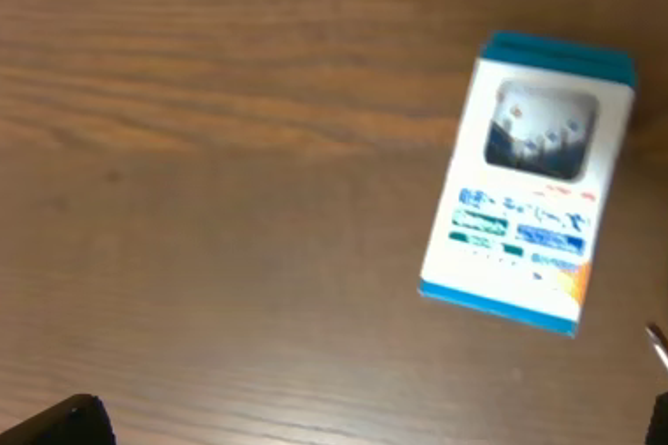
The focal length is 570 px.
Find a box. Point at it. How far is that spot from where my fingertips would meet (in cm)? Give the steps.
Where the fingertips would meet: pixel (368, 441), depth ~ 9.5 cm
Box: pixel (547, 108), depth ~ 28.0 cm
Ahead = object depth - fingertip depth = 28.0 - 9.5 = 18.5 cm
Right of the fingertips ~ 8.8 cm
Down from the fingertips ~ -9.5 cm
Straight-line distance = sqrt(ahead**2 + right**2 + down**2) = sqrt(18.5**2 + 8.8**2 + (-9.5)**2) = 22.6 cm
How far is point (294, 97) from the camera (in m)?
0.329
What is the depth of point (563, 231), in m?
0.269
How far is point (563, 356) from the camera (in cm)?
28.5
